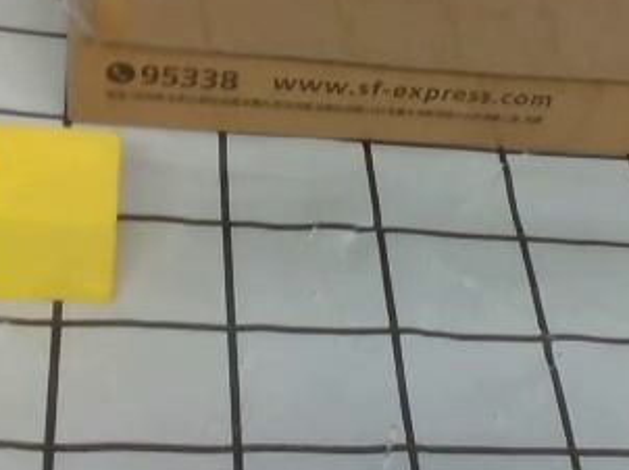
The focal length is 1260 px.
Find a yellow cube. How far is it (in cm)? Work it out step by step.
Pixel: (48, 194)
Opposite edges: (42, 298), (51, 128)
Size in pixels = sqrt((51 - 42)^2 + (298 - 128)^2) = 170 px
True size: about 4.8 cm
Depth = focal length * true size / size in pixels = 1260 * 4.8 / 170 = 35.6 cm
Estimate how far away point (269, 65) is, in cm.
39.4
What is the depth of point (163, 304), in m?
0.369
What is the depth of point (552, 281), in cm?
41.1
